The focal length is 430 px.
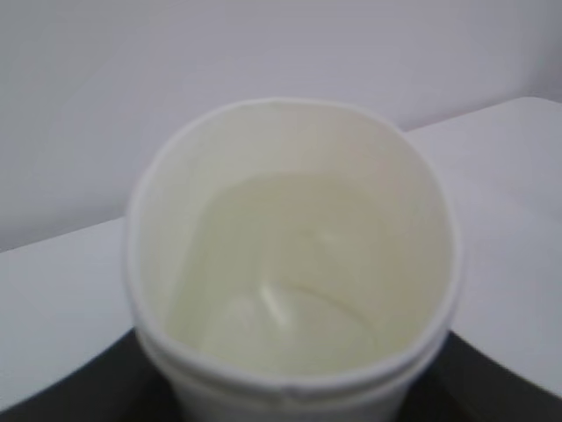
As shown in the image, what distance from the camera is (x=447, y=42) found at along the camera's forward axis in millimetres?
490

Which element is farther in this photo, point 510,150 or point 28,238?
point 510,150

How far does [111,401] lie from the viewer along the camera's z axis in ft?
0.22

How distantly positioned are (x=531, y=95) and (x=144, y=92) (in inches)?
23.58

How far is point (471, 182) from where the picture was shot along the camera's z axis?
41.4 cm

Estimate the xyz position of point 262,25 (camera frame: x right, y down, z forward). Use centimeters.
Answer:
(-1.5, -13.5, 34.4)

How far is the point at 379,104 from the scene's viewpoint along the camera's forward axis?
47.6 cm

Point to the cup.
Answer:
(289,263)

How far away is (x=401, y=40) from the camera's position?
1.459 ft

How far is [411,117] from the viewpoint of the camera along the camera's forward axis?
52.0cm

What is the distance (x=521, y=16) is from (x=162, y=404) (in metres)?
0.63

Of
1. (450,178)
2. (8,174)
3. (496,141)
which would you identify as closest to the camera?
(8,174)

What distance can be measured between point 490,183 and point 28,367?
0.39 m

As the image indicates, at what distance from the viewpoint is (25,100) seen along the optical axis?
0.904 ft

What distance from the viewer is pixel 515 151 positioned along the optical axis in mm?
482

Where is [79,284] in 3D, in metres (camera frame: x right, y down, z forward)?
(-0.125, 0.054, 0.269)

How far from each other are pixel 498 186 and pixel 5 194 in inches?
16.04

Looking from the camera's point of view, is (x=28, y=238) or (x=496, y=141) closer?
(x=28, y=238)
